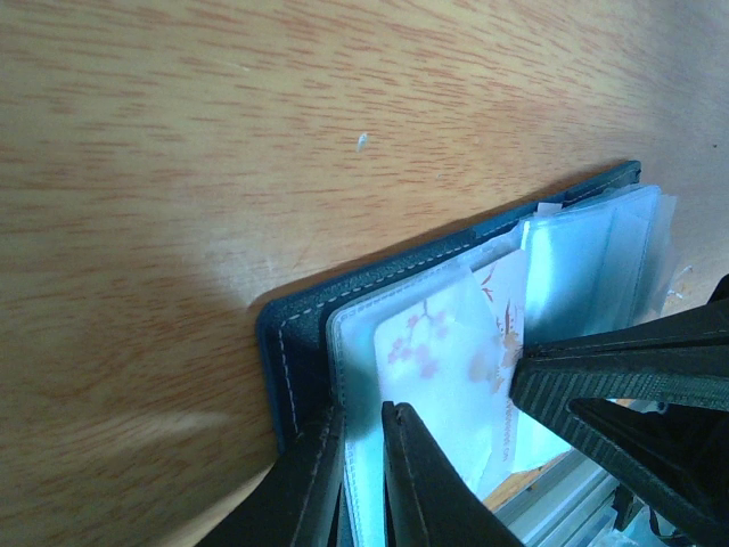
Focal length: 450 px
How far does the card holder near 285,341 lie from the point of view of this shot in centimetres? 8.2 cm.
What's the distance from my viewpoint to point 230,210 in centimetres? 7.1 cm.
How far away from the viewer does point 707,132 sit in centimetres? 21.5 cm.
